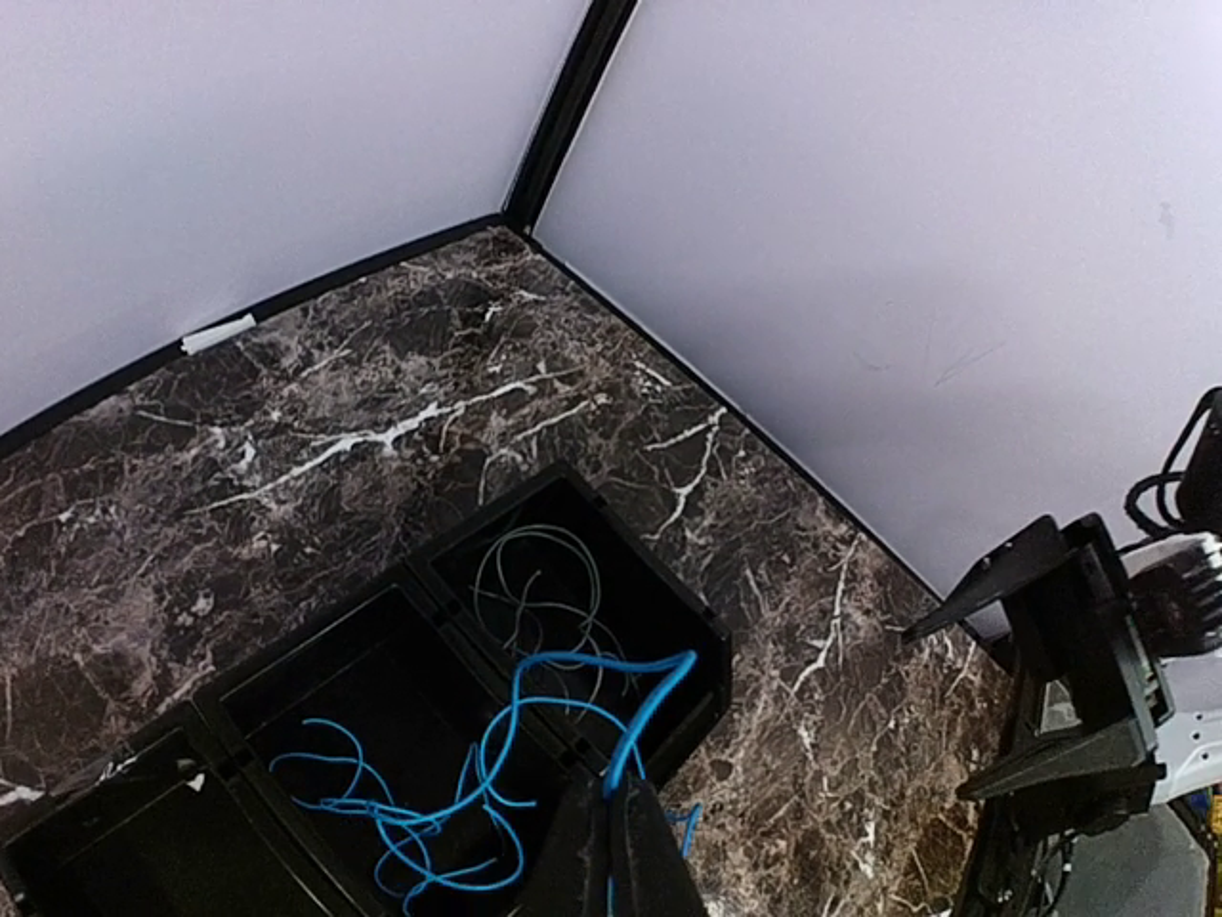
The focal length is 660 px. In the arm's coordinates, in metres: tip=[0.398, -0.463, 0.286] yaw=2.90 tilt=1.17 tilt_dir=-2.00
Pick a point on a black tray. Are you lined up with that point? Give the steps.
Black tray: pixel (652, 612)
Spot straight below the gripper: (405, 883)
Offset right in the image: about 0.119 m
Offset up in the image: about 0.160 m
Image right, in the arm's axes = (cos(yaw), sin(yaw)) = (cos(2.90), sin(2.90)) = (-0.971, 0.239)
Image up, in the arm's axes = (-sin(yaw), cos(yaw)) = (-0.239, -0.971)
Move = offset right * image right + offset up * image up = 0.119 * (-0.971, 0.239) + 0.160 * (-0.239, -0.971) = (-0.154, -0.127) m
New position = tip + move = (0.398, -0.463) + (-0.154, -0.127) = (0.244, -0.590) m
Length of the move = sqrt((-0.154)^2 + (-0.127)^2) = 0.200 m
Lined up (within 0.02 m)? 0.200 >= 0.02, so no
